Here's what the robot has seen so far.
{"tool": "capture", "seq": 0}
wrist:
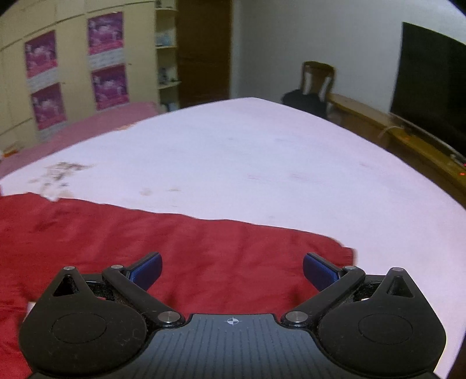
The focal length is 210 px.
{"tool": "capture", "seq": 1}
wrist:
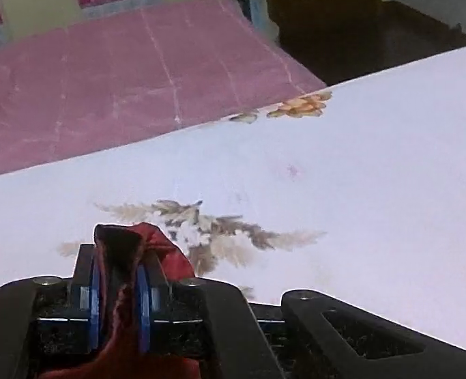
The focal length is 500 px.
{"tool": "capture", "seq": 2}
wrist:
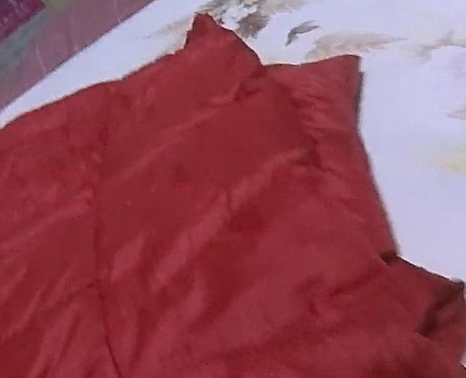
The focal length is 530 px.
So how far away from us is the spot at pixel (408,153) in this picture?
Approximately 211 millimetres.
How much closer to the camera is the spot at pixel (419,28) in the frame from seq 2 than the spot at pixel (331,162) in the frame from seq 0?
119 millimetres.
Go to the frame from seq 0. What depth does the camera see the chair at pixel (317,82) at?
Approximately 1764 millimetres.
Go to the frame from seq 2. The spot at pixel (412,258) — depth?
Approximately 175 millimetres.
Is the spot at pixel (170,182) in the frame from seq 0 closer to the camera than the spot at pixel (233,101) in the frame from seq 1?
Yes.
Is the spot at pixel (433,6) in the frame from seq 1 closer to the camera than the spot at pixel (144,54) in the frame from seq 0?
No.
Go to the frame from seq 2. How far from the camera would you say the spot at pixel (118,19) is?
Approximately 1415 millimetres.
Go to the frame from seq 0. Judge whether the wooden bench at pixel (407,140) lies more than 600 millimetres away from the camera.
Yes.
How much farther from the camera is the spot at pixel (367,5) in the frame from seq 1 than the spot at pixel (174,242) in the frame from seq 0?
2879 millimetres.
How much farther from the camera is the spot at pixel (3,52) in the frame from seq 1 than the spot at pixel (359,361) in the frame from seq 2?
1514 millimetres.
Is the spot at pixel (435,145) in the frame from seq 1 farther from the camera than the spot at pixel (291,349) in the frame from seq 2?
Yes.
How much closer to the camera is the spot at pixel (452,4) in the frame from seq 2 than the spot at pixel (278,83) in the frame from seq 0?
2040 millimetres.
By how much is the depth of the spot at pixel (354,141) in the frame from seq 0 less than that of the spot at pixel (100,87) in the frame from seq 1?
827 millimetres.
